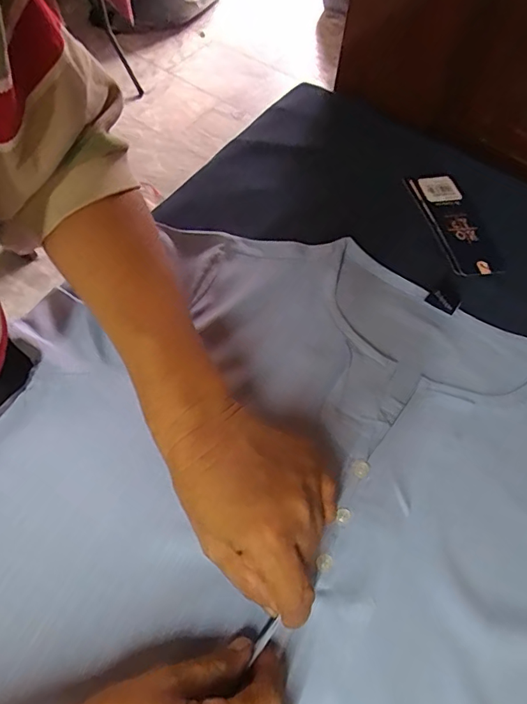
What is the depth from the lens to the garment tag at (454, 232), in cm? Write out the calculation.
Edge pixels: (427, 175), (484, 276)
Real size across the line of sight ≈ 10.5 cm
Size in the image = sqrt((484 - 427)^2 + (276 - 175)^2) = 116 px
Focal length ≈ 480 px
Distance = focal length * real size / size in the image = 480 * 10.5 / 116 = 43.4 cm
